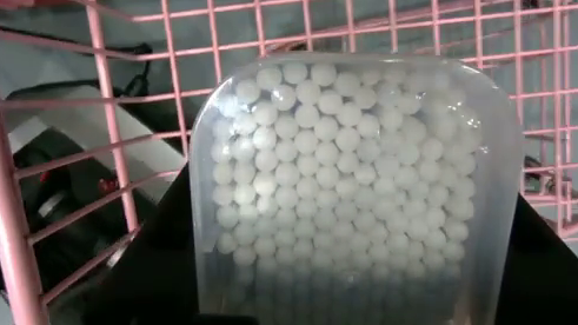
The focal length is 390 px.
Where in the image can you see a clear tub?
[357,172]

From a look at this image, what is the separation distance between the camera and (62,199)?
781 mm

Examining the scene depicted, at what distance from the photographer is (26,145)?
74.6 centimetres

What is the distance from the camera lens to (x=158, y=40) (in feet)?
2.741

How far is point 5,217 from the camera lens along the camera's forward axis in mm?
129

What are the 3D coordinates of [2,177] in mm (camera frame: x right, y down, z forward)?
(-93, 5, 128)

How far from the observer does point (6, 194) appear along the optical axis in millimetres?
129

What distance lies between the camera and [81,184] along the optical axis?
774 mm

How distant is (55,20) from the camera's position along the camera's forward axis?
2.730 ft

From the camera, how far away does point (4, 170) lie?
0.129 m
